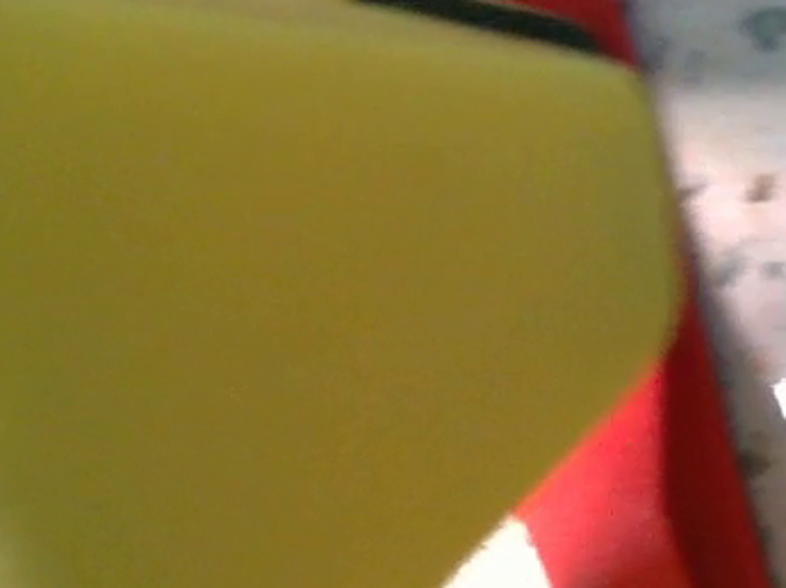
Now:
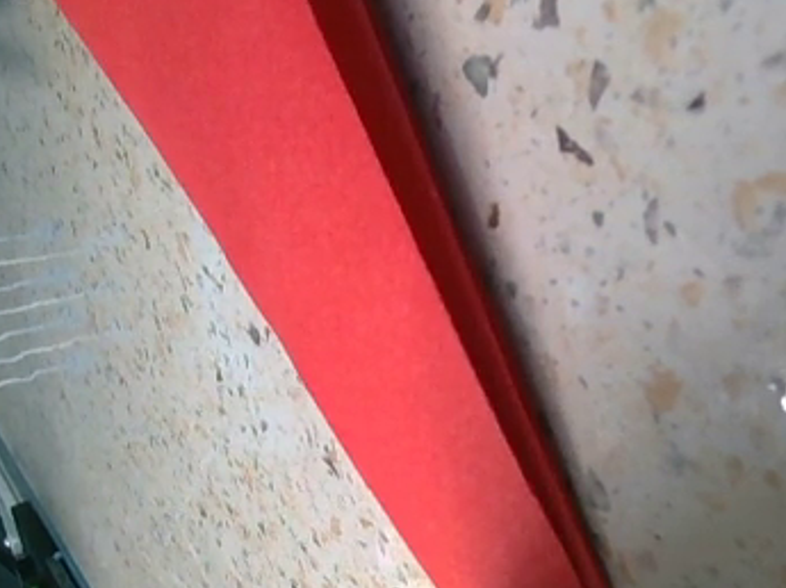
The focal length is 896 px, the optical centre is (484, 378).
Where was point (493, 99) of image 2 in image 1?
[784, 54]
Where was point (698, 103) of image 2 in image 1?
out of view
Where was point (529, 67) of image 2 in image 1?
out of view
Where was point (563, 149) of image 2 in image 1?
out of view
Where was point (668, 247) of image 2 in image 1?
out of view
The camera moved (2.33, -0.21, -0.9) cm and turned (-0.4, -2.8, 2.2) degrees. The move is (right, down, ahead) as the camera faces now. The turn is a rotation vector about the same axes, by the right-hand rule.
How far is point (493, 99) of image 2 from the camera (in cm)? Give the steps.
Same point in image 1: (784, 54)
Lens distortion: small
Without the rotation = (784, 54) rotated by (0.4, 2.8, -2.2) degrees = (821, 29)
Shift in x = 821 - 493 = 328 px
Pixels from centre = 821 - 484 = 337 px
Depth = (focal length * move right - pixels from centre * move ahead) / shift = (896 * 2.33 - 337 * (-0.9)) / 328 = (2087.68 - (-303.3)) / 328 = 2390.98 / 328 = 7.3 cm
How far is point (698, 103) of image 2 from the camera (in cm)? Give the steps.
Same point in image 1: out of view, so can't triangulate
Estimated depth: about 5.6 cm
